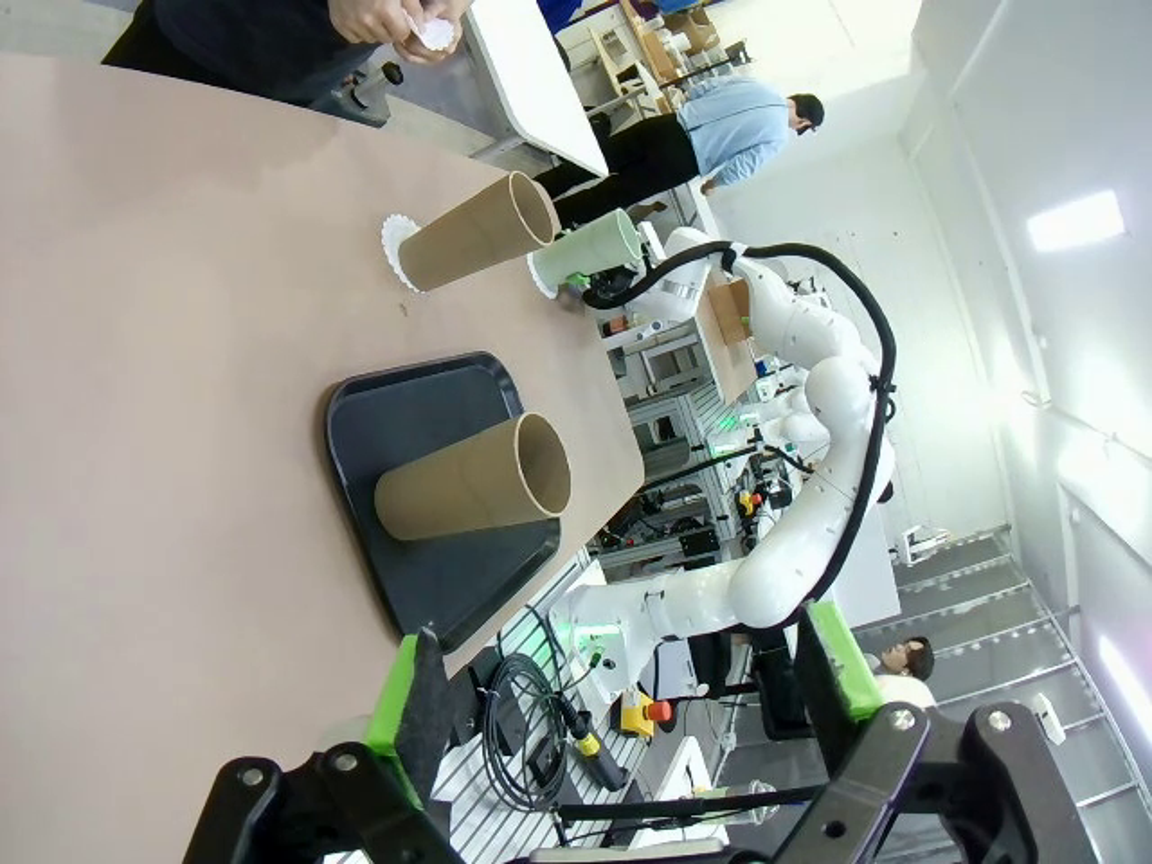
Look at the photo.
Query: Please state where the cup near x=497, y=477 is relative to the camera as three numbers (x, y, z) in meters, using axes x right, y down, z forward.
Result: (-0.059, 0.029, 0.489)
